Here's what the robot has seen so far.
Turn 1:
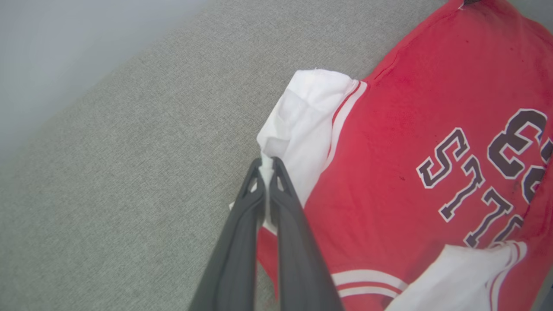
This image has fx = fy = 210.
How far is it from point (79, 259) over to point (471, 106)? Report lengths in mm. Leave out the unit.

404

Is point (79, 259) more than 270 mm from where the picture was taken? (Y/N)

N

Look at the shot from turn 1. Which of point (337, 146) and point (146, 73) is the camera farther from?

point (146, 73)

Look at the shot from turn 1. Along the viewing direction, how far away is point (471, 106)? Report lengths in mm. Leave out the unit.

211

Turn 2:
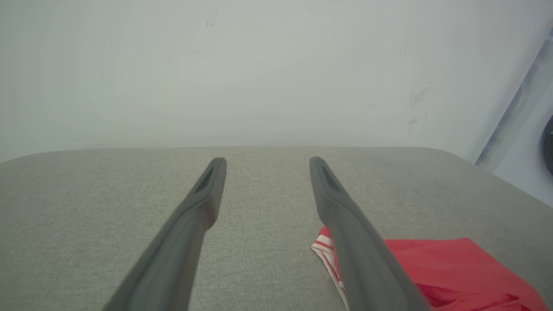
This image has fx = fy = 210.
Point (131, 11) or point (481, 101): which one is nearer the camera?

point (131, 11)

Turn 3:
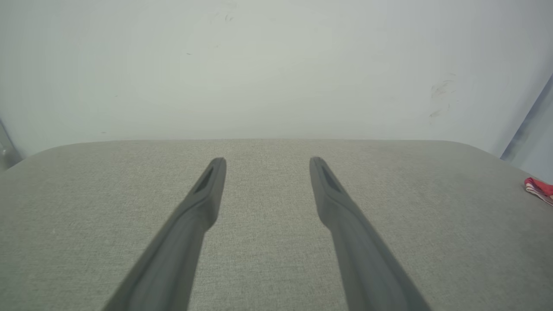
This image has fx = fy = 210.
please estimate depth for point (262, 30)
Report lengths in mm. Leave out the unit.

565

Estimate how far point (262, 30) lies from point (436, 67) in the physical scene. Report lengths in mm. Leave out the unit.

595

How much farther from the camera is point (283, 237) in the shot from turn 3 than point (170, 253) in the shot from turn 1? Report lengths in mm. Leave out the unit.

71

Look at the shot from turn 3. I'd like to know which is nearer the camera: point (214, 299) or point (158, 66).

point (214, 299)

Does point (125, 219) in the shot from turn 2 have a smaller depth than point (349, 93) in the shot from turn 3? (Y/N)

Y

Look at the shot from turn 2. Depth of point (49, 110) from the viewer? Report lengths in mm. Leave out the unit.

533

